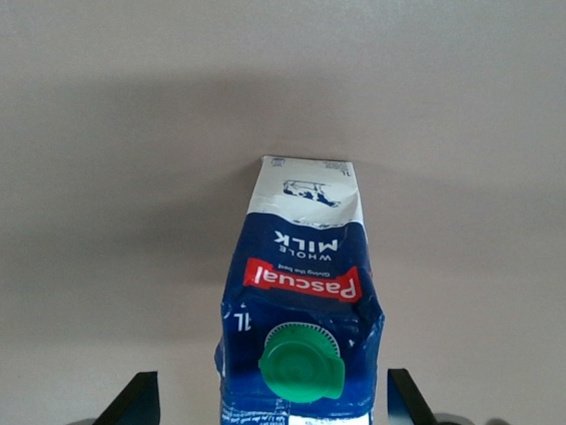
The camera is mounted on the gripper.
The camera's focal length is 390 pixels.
Prompt: How big is the gap between the gripper tips and the carton located at (302, 285)? (in millimetres) Just the number.
Response: 41

